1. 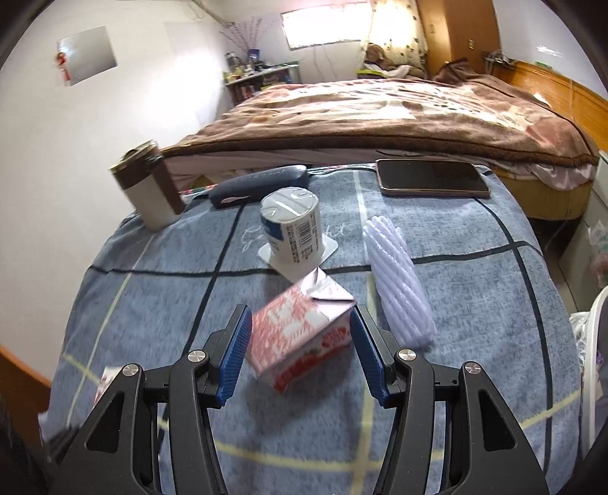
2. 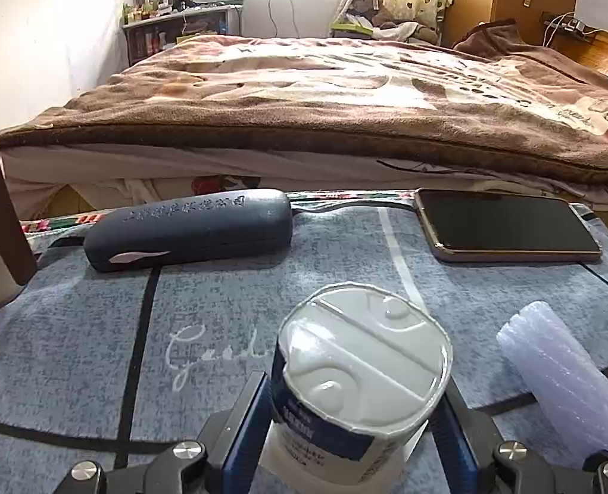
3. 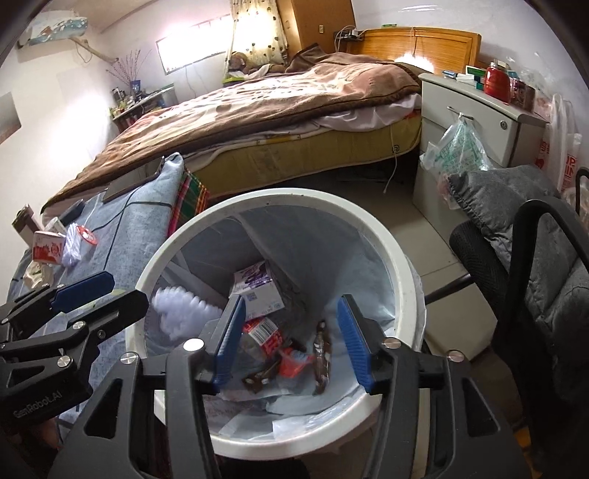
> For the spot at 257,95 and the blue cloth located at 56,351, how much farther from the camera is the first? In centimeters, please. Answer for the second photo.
About 54.9 cm.
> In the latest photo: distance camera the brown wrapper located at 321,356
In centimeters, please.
About 23.8 cm.
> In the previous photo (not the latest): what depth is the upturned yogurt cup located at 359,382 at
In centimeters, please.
About 8.4 cm.
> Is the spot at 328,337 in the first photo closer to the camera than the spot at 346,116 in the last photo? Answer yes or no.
Yes.
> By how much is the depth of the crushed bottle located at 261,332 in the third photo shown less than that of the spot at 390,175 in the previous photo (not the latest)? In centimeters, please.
30.6 cm.
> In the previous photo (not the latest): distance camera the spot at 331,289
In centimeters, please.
About 10.5 cm.
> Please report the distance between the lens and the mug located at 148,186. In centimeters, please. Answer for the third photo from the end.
About 27.9 cm.
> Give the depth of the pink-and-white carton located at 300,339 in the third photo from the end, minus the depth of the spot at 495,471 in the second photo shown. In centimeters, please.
5.5 cm.
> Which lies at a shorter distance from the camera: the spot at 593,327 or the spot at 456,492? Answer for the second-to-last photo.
The spot at 456,492.
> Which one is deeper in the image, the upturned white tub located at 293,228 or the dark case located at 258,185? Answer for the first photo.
The dark case.
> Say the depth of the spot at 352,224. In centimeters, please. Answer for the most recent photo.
About 20.1 cm.
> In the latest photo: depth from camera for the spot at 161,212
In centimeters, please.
About 29.3 cm.
